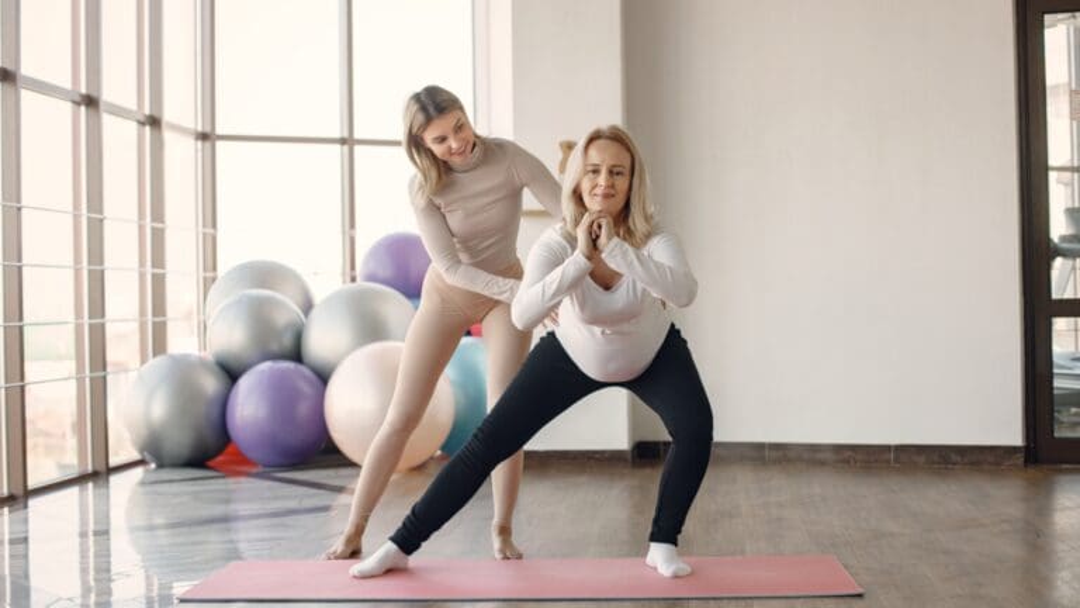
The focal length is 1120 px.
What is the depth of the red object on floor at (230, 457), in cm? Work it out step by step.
Opposite edges: (228, 444), (257, 471)
Actual span ≈ 19.4 cm
Span in the image = √((257 − 228)² + (471 − 444)²) = 40 px
Depth = focal length × actual span ÷ span in the image = 1120 × 19.4 ÷ 40 = 543.2 cm
